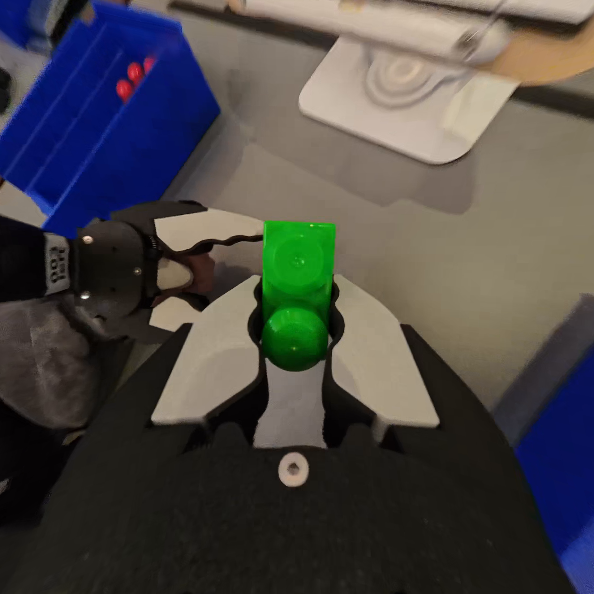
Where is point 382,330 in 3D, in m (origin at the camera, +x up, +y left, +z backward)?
(-0.012, -0.031, -0.090)

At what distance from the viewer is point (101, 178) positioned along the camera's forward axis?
299mm

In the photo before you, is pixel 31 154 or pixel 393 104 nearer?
pixel 393 104

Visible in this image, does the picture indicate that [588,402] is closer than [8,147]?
Yes

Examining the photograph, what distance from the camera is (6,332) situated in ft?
0.909

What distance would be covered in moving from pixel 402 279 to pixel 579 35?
0.176m

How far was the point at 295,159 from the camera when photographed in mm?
322

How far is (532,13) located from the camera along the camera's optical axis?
0.424 ft

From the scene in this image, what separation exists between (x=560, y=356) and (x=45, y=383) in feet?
1.631

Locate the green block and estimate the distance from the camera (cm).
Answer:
[299,256], 9.0 cm

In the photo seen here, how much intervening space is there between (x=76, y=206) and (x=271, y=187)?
23.2cm

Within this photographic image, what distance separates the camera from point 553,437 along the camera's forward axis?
170 millimetres

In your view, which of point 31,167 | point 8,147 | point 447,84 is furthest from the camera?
point 31,167

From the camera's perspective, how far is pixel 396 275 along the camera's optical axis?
0.845 feet

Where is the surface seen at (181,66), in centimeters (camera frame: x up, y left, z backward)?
(27.8, 13.9, -30.0)

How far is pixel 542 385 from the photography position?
20.6 centimetres

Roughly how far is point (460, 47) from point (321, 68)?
25.4cm

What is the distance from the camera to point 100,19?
0.364 metres
